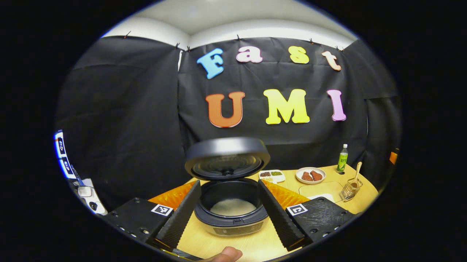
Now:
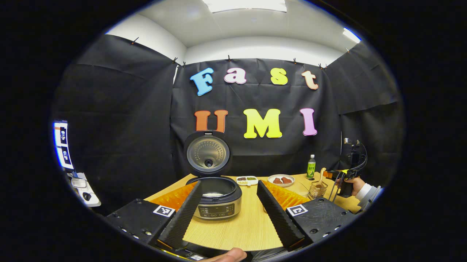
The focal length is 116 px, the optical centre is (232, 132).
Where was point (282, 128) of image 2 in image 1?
[309, 112]
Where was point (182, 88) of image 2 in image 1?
[189, 73]
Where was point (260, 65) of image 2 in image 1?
[276, 43]
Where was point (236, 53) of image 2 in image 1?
[244, 34]
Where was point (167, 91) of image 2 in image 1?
[172, 79]
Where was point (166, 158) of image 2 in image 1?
[178, 152]
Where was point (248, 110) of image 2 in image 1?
[268, 90]
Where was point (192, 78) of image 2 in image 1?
[198, 60]
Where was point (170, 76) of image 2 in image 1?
[174, 62]
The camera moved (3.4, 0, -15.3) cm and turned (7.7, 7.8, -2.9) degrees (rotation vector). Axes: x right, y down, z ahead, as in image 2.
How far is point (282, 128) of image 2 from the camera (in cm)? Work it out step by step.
Match in image 1: (309, 112)
Lens distortion: too large to triangulate
Depth ~ 96.5 cm
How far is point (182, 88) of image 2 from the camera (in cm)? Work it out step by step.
Match in image 1: (189, 73)
Lens distortion: too large to triangulate
Depth ~ 104.6 cm
